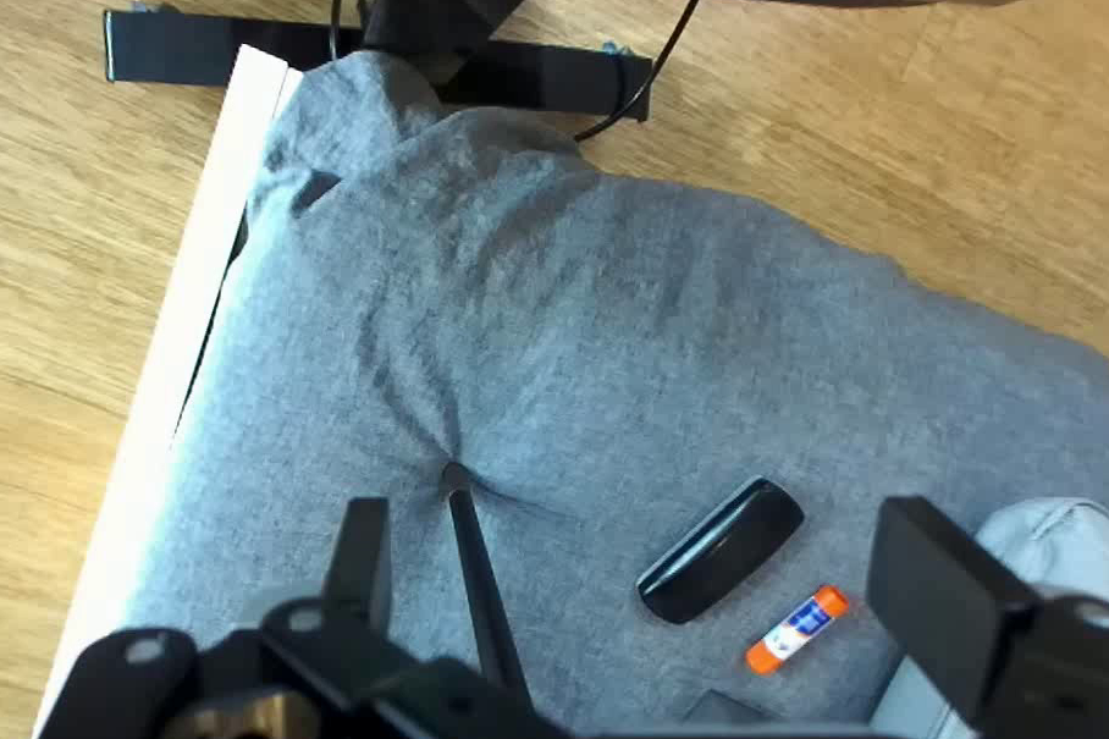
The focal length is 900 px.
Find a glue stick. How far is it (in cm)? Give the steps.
Pixel: (825, 606)
Edge pixels: (750, 667), (840, 593)
Apparent span = sqrt((840 - 750)^2 + (667 - 593)^2) = 117 px
True span: about 11.0 cm
Distance = focal length * true span / apparent span = 900 * 11.0 / 117 = 84.6 cm
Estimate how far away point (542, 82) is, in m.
1.082
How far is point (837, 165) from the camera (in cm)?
129.4
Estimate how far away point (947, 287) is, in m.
1.368
